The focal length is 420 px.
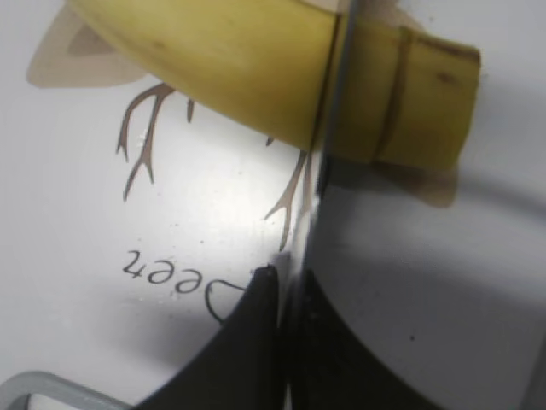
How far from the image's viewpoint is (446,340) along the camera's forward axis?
4.52 inches

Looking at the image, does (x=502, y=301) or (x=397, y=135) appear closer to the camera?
(x=397, y=135)

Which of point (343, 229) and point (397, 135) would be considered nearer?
point (397, 135)

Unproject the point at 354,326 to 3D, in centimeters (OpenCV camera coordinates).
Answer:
(2.2, 3.8, 11.8)

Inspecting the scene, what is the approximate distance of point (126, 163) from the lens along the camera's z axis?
12.0 centimetres

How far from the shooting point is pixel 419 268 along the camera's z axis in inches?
4.53

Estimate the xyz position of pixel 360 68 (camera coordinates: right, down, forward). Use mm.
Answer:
(17, -25, 87)

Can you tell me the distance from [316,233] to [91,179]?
66mm

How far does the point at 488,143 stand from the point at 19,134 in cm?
12.9

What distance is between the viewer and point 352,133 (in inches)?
3.56

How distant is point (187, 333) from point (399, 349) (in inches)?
2.38

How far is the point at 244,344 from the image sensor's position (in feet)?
0.26

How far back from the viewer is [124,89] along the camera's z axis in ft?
0.39

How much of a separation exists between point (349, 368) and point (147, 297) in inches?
2.79

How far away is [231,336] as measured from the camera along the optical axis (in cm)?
8.3

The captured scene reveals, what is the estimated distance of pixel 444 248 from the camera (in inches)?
4.48
